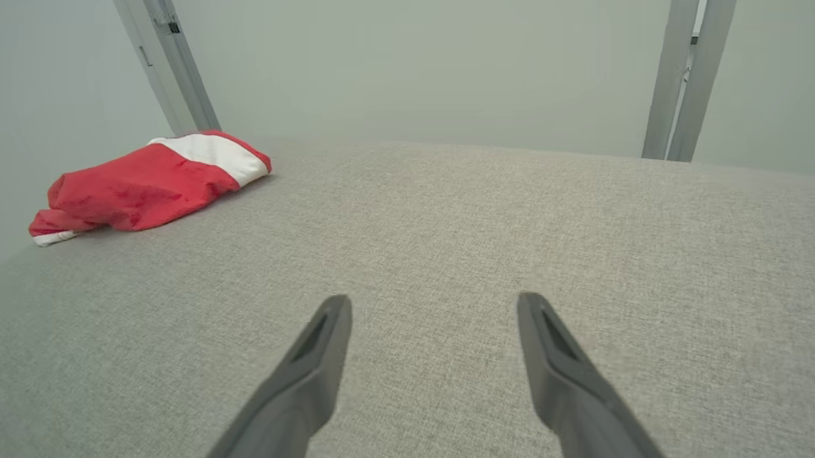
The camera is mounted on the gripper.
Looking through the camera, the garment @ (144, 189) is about 0.382 m away.
